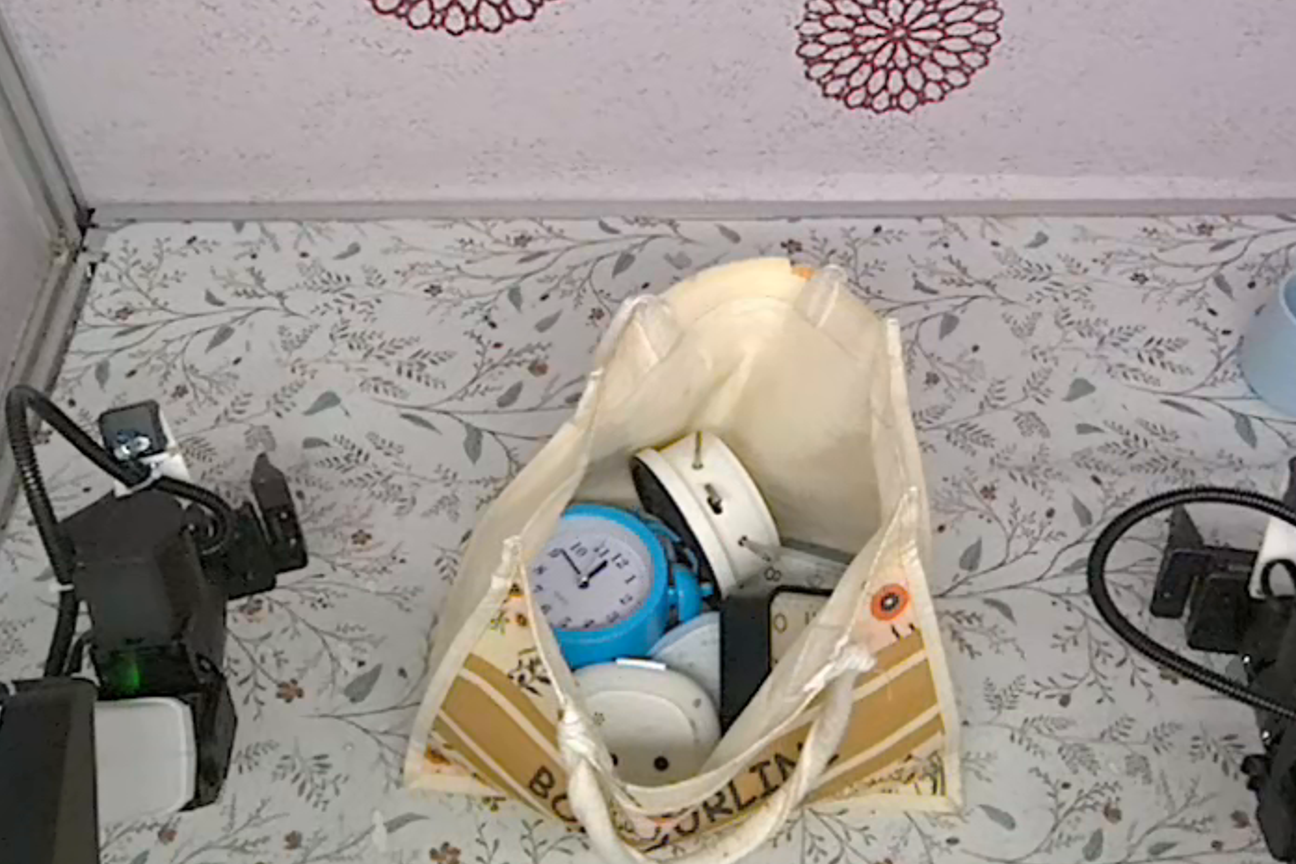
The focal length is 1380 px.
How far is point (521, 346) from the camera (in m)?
1.136
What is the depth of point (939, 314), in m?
1.169
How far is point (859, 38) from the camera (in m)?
1.151
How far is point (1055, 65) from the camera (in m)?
1.167
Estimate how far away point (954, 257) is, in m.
1.212
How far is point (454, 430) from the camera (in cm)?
108.6
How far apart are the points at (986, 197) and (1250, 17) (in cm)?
26.9
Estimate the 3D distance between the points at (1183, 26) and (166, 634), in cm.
90.7
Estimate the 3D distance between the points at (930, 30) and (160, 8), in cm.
62.6
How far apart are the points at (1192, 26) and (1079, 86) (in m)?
0.100
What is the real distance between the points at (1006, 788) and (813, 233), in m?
0.514
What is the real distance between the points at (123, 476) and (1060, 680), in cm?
62.5
